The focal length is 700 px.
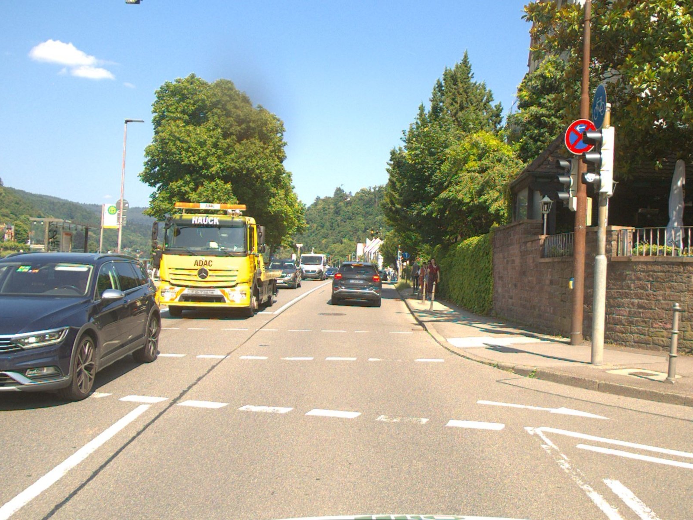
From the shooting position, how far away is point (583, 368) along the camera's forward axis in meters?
8.89

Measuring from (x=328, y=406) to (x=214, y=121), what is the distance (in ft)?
189

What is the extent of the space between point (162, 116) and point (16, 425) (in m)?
60.1

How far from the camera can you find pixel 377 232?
3035 inches

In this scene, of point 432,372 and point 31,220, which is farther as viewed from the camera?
point 31,220

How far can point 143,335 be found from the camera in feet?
31.8

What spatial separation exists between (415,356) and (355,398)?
3.61m

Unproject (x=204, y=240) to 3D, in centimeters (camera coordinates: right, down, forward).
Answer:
(-388, -52, 1922)

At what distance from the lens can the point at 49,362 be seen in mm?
7052

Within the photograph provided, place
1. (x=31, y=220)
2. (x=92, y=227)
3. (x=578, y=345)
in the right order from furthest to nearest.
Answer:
(x=92, y=227), (x=31, y=220), (x=578, y=345)

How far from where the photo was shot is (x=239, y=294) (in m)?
18.0

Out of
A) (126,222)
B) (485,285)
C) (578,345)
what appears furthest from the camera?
(126,222)

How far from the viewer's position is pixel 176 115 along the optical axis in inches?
2414

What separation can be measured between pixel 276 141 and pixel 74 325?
190 ft

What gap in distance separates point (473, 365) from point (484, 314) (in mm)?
11006

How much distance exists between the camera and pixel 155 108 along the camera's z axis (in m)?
62.7

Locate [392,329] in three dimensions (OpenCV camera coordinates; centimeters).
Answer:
(108, 154, 1637)

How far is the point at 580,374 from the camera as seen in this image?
27.8ft

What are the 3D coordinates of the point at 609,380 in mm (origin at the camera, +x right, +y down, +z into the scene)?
(3085, 1348, 8096)

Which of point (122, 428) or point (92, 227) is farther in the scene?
point (92, 227)

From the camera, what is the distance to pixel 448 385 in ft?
27.6

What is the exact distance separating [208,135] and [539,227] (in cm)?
4825

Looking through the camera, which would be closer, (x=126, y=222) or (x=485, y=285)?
(x=485, y=285)
